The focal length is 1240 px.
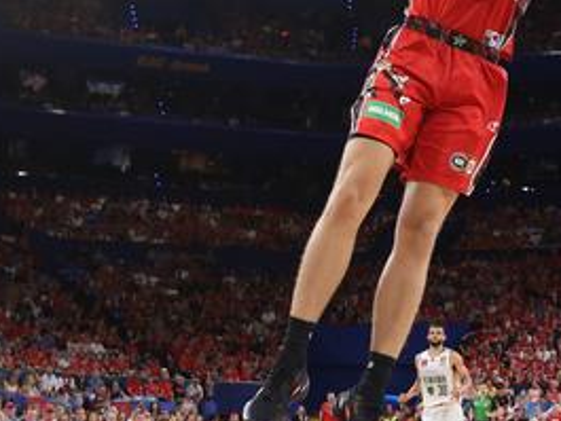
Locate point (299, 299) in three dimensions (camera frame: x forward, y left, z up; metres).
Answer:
(4.82, -0.08, -0.34)

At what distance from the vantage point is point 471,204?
141 ft

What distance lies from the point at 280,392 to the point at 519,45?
36905 millimetres

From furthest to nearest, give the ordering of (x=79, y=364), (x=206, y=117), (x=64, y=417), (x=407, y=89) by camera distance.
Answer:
(x=206, y=117) → (x=79, y=364) → (x=64, y=417) → (x=407, y=89)

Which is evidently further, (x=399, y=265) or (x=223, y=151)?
(x=223, y=151)

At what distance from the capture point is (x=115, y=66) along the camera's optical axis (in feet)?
136

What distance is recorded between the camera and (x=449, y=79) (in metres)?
5.07

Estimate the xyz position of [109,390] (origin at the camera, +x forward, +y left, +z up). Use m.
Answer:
(28.19, 3.67, -3.88)

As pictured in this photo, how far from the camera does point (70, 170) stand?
42.1m

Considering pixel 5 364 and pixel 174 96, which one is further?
pixel 174 96

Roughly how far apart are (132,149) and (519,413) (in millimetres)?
18557

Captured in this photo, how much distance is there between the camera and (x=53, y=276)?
36.8m

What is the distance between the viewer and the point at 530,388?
101 ft

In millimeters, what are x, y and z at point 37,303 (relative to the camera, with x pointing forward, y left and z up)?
(34024, 6313, -2395)

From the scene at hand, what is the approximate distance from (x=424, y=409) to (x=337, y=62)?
24.8 metres

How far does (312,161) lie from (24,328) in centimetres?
1513

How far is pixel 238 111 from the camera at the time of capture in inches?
1704

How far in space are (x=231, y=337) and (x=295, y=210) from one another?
754 centimetres

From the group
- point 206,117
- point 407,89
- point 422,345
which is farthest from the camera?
point 206,117

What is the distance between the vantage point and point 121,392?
2878 cm

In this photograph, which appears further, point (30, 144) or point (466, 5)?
point (30, 144)

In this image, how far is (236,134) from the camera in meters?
41.7

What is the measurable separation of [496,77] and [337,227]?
107 cm
